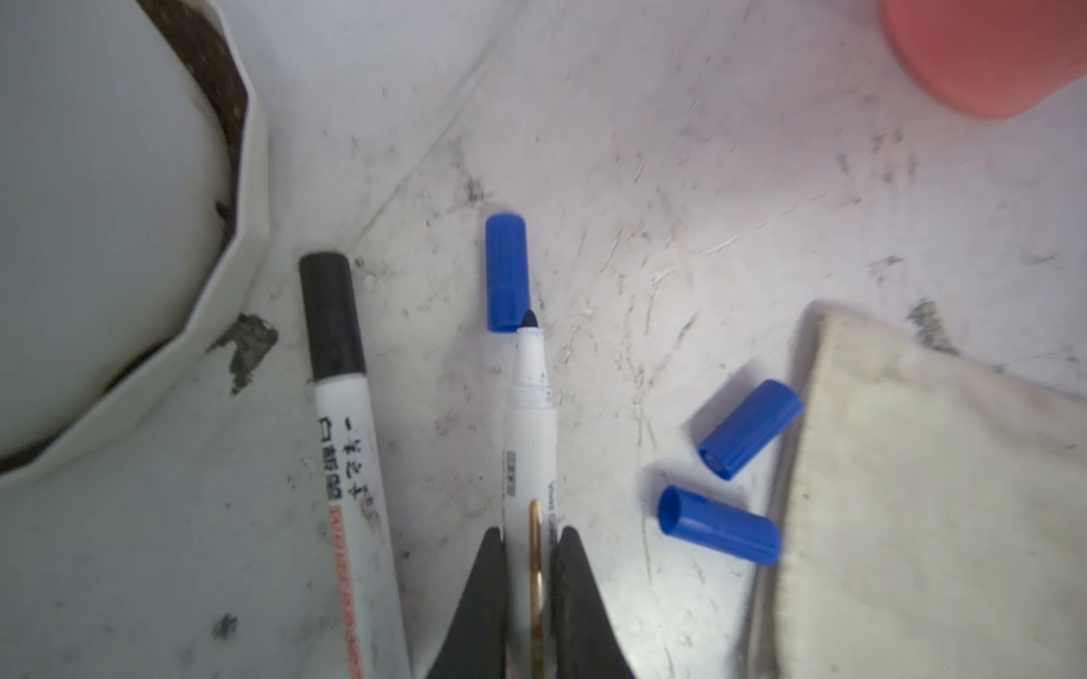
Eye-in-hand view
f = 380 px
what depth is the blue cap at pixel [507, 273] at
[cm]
The blue cap at pixel [507, 273] sits about 11.9 centimeters away.
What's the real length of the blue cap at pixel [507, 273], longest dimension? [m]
around 0.036 meters
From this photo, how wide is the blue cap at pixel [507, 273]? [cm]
The blue cap at pixel [507, 273]: about 1.3 centimeters.
